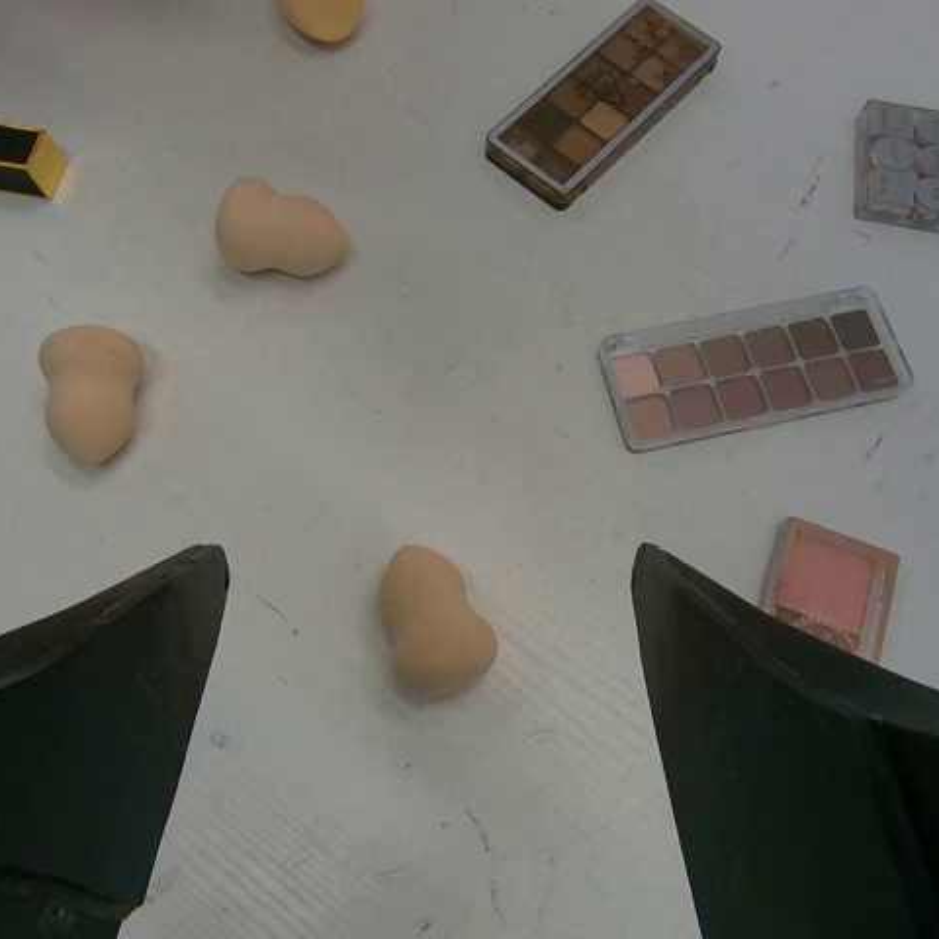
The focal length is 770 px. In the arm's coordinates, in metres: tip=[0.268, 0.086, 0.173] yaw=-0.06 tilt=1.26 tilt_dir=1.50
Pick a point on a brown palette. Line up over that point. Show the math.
Brown palette: pixel (626, 79)
Spot straight below the gripper: (430, 659)
Error right in the picture ≈ 0.092 m
Error up in the picture ≈ 0.291 m
Picture right, in the arm's axes = (cos(yaw), sin(yaw)) = (cos(-0.06), sin(-0.06)) = (0.998, -0.060)
Picture up, in the arm's axes = (-sin(yaw), cos(yaw)) = (0.060, 0.998)
Move = error right * picture right + error up * picture up = 0.092 * (0.998, -0.060) + 0.291 * (0.060, 0.998) = (0.109, 0.285) m
Target = tip + move = (0.268, 0.086) + (0.109, 0.285) = (0.377, 0.371) m
Distance to move = sqrt(0.109^2 + 0.285^2) = 0.305 m
Lined up before the move (within 0.02 m)? 0.305 >= 0.02, so no
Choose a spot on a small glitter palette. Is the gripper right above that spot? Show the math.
Small glitter palette: pixel (932, 167)
Spot straight below the gripper: (430, 659)
Error right in the picture ≈ 0.239 m
Error up in the picture ≈ 0.241 m
Picture right, in the arm's axes = (cos(yaw), sin(yaw)) = (cos(-0.06), sin(-0.06)) = (0.998, -0.060)
Picture up, in the arm's axes = (-sin(yaw), cos(yaw)) = (0.060, 0.998)
Move = error right * picture right + error up * picture up = 0.239 * (0.998, -0.060) + 0.241 * (0.060, 0.998) = (0.253, 0.226) m
Target = tip + move = (0.268, 0.086) + (0.253, 0.226) = (0.521, 0.312) m
Distance to move = sqrt(0.253^2 + 0.226^2) = 0.339 m
Lined up (within 0.02 m)? 0.339 >= 0.02, so no
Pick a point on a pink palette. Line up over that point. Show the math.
Pink palette: pixel (832, 581)
Spot straight below the gripper: (430, 659)
Error right in the picture ≈ 0.161 m
Error up in the picture ≈ 0.037 m
Picture right, in the arm's axes = (cos(yaw), sin(yaw)) = (cos(-0.06), sin(-0.06)) = (0.998, -0.060)
Picture up, in the arm's axes = (-sin(yaw), cos(yaw)) = (0.060, 0.998)
Move = error right * picture right + error up * picture up = 0.161 * (0.998, -0.060) + 0.037 * (0.060, 0.998) = (0.163, 0.027) m
Target = tip + move = (0.268, 0.086) + (0.163, 0.027) = (0.431, 0.113) m
Distance to move = sqrt(0.163^2 + 0.027^2) = 0.165 m
Lined up before the move (within 0.02 m)? 0.165 >= 0.02, so no
